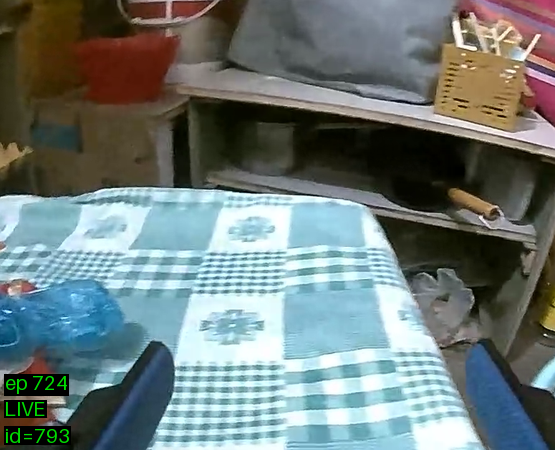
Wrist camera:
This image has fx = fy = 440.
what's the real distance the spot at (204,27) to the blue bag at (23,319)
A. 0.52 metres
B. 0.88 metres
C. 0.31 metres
B
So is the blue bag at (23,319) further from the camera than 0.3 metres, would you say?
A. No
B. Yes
A
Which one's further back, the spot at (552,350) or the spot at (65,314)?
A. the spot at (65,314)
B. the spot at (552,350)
B
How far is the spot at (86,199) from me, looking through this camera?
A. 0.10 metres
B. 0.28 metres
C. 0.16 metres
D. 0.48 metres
D
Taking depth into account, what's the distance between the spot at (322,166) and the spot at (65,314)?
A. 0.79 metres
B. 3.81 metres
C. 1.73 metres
A
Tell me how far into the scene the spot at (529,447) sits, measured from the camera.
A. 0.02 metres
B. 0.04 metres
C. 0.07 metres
C
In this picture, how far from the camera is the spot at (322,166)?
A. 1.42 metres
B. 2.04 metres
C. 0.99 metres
C
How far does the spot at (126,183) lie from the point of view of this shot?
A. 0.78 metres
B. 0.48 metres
A
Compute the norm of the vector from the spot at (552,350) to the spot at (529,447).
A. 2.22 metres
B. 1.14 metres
B
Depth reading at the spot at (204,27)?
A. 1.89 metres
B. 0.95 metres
B
